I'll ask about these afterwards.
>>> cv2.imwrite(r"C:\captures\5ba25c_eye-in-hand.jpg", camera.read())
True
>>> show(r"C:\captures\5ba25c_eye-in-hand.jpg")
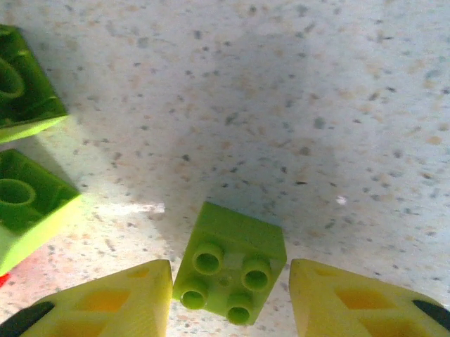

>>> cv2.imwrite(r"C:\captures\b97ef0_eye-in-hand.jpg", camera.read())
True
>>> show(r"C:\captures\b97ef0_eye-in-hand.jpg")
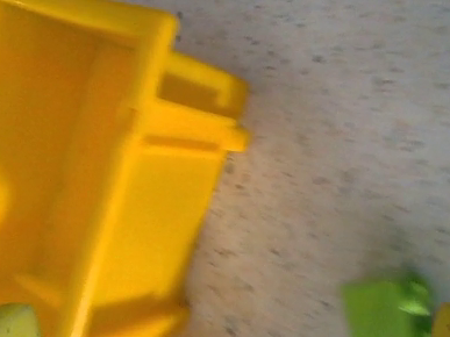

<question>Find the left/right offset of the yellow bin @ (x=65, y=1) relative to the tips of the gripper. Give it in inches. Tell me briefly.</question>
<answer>I'd say 2.3 in left.</answer>
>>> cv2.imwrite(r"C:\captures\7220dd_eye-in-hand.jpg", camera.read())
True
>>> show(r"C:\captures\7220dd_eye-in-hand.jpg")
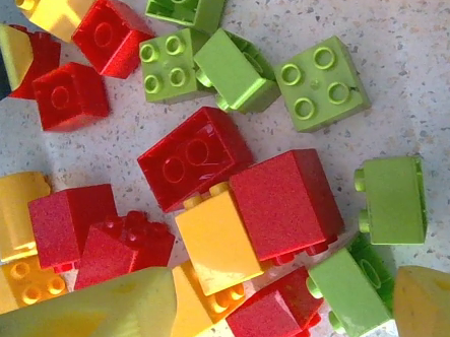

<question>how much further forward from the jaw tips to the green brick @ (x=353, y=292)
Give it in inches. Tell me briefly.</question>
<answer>The green brick @ (x=353, y=292) is 1.6 in ahead.</answer>
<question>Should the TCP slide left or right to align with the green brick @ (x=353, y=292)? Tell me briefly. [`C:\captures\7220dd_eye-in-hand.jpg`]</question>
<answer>It's right for the green brick @ (x=353, y=292).</answer>
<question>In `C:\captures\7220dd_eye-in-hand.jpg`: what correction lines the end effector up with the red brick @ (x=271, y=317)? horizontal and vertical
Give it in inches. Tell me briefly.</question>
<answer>Correction is 0.2 in left and 2.6 in down.</answer>
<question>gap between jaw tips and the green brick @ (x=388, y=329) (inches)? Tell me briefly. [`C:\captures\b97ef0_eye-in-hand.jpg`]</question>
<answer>Something like 2.8 in.</answer>
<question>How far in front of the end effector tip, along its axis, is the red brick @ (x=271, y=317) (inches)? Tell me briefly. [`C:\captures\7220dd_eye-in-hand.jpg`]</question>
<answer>Roughly 1.8 in.</answer>
